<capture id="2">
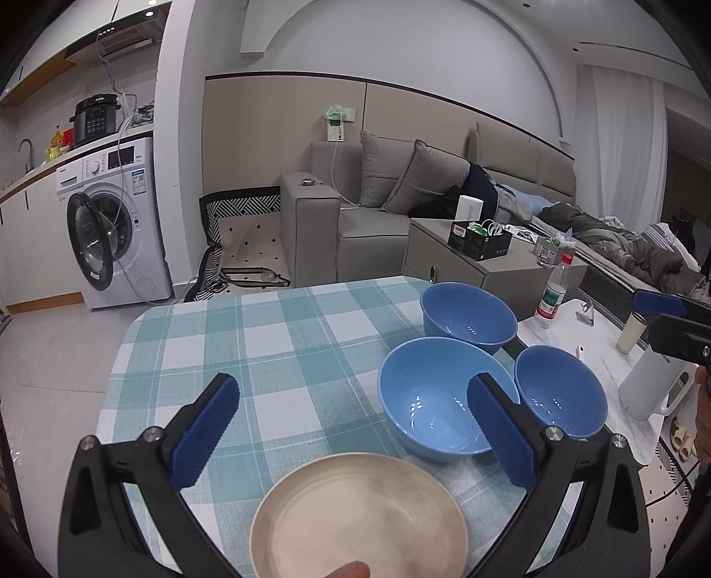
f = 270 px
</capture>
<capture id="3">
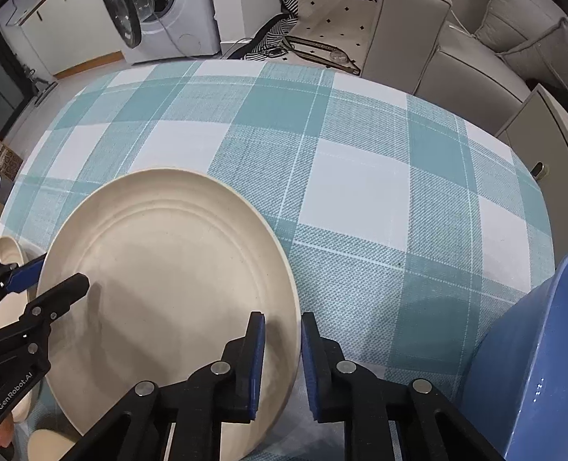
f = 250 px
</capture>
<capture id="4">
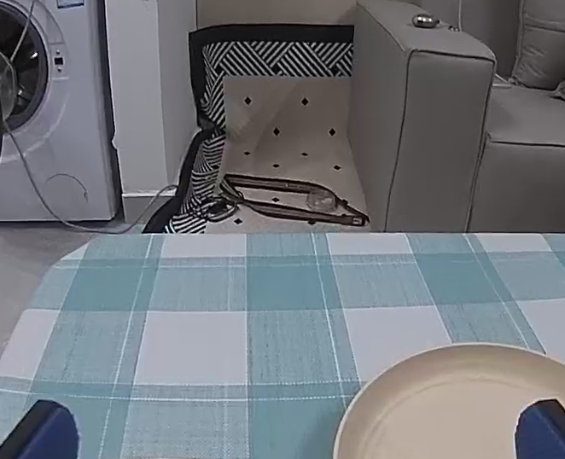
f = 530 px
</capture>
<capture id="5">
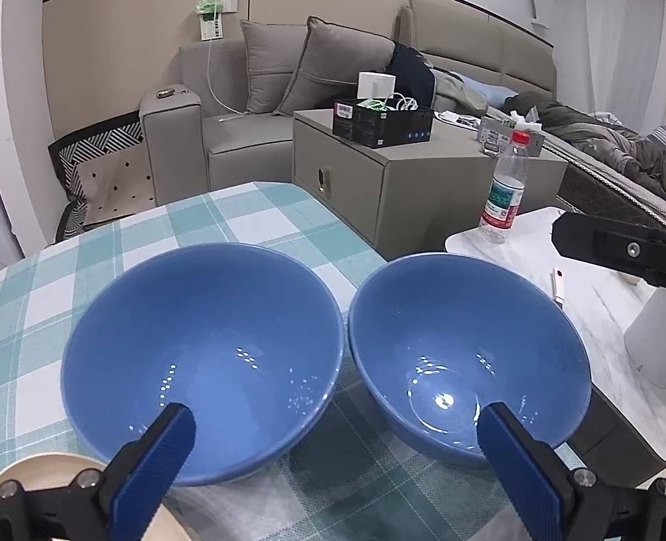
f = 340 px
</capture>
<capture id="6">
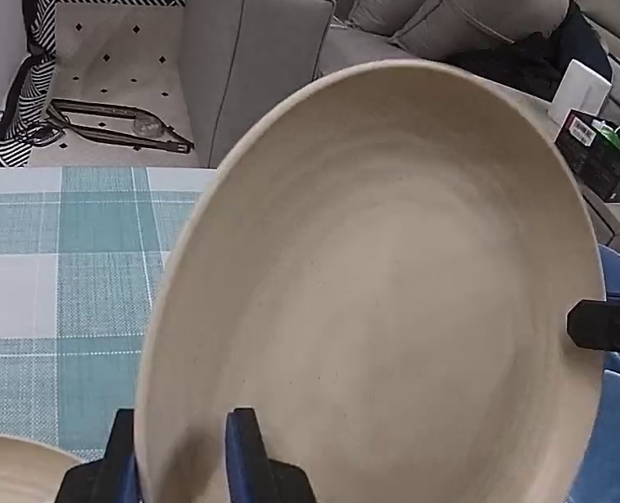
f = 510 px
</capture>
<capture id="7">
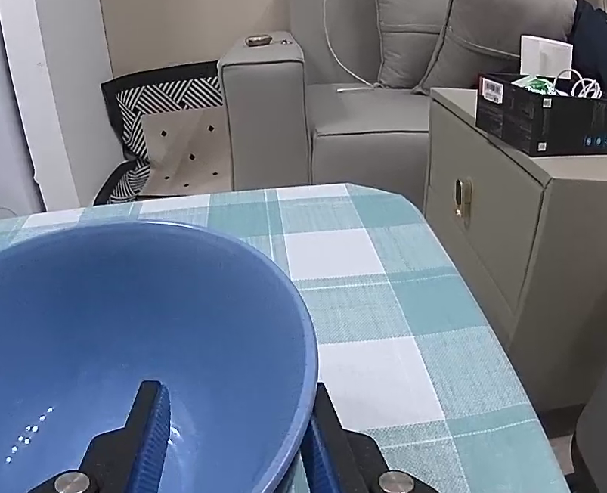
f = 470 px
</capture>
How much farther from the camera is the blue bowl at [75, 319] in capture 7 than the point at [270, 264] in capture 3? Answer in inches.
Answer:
2.1 inches
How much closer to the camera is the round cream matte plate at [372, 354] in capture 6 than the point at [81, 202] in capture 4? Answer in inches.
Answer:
45.0 inches
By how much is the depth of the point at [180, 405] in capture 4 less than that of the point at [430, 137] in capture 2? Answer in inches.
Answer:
55.6 inches
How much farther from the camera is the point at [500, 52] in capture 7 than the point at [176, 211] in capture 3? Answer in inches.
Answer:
37.5 inches
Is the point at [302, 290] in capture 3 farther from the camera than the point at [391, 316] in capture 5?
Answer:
No
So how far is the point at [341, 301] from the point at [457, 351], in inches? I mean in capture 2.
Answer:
10.9 inches
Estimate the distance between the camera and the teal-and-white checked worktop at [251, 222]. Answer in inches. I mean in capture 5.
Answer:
17.5 inches
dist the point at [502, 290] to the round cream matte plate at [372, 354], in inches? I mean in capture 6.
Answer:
2.5 inches
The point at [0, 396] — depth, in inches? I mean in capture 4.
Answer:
12.1 inches
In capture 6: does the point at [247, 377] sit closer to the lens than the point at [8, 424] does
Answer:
Yes
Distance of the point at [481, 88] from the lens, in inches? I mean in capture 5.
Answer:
59.9 inches
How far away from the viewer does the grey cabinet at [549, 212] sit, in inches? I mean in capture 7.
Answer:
17.6 inches
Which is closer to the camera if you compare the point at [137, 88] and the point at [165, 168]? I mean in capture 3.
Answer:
The point at [165, 168]
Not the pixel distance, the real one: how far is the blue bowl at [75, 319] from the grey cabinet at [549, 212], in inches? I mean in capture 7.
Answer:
17.9 inches
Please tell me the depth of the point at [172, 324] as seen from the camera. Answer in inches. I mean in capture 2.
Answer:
17.0 inches
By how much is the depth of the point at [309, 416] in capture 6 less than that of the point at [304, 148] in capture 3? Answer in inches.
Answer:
1.4 inches
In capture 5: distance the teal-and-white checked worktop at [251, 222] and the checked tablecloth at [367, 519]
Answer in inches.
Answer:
14.8 inches
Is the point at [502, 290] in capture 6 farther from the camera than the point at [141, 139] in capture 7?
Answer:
No
